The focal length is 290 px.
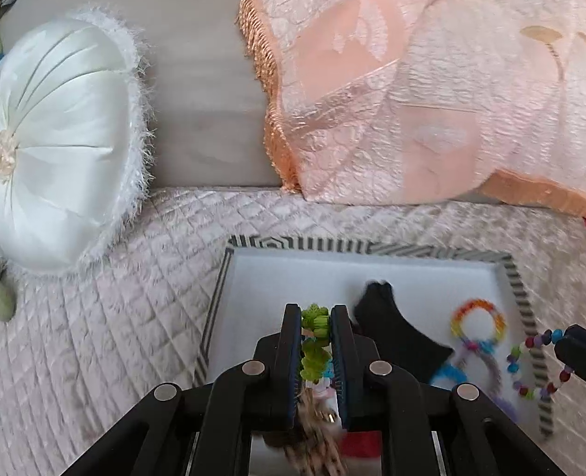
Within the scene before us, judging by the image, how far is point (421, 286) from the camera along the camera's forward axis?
0.287 m

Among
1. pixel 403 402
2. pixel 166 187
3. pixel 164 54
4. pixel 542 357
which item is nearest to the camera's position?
pixel 403 402

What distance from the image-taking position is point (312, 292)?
0.953 feet

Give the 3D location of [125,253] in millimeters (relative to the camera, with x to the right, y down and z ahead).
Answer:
(-225, 19, 336)

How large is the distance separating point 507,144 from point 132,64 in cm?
48.1

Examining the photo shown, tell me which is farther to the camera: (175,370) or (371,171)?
(371,171)

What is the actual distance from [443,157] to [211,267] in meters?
0.317

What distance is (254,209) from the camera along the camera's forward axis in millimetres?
392

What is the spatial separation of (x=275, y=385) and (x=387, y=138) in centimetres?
33.4

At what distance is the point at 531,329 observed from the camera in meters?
0.213

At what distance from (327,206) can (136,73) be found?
311 millimetres

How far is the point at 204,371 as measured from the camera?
0.719 ft

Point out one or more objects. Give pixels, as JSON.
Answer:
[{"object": "multicolor bracelet", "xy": [533, 368]}]

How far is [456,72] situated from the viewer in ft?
0.861

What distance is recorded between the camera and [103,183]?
0.888 ft

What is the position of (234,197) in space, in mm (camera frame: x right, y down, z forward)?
(-87, -60, 419)

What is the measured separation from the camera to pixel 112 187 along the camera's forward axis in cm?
27.9

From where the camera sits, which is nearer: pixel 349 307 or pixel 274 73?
pixel 349 307
